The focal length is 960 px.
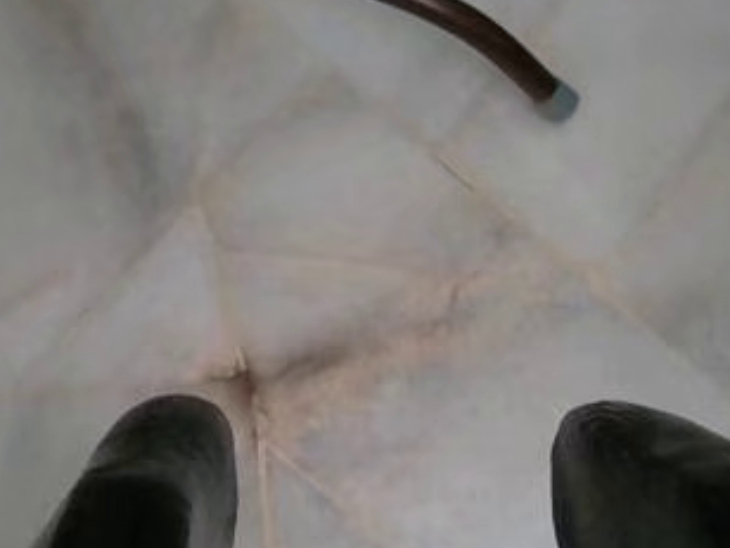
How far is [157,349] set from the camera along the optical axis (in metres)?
0.69

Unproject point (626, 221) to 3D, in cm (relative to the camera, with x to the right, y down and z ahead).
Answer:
(18.8, -3.5, 73.1)

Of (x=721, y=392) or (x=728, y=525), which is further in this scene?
(x=721, y=392)

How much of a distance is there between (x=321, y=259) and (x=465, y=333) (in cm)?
11.7

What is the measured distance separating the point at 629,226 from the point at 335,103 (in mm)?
235

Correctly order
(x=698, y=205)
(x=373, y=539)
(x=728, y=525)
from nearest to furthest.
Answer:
1. (x=728, y=525)
2. (x=373, y=539)
3. (x=698, y=205)

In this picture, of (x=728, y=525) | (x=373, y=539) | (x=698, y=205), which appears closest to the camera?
(x=728, y=525)

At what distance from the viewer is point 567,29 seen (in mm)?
776

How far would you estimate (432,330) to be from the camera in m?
0.70

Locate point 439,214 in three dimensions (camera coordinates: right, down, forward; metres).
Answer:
(0.053, -0.041, 0.724)

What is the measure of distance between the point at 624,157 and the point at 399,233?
176mm

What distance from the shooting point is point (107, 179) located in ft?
2.37

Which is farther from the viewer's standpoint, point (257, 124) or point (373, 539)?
point (257, 124)

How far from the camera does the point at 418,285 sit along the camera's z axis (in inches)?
27.84

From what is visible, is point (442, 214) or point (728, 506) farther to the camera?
point (442, 214)

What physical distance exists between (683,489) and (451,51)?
2.338 feet

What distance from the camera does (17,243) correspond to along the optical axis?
70.5cm

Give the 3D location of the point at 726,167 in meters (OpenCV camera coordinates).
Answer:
(0.262, -0.075, 0.751)

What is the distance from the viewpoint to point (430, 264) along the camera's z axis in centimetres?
71.3

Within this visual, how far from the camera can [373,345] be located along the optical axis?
2.271 feet

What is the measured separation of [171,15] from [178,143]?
0.11 metres

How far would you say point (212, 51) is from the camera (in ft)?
2.48

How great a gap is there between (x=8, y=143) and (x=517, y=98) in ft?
1.28
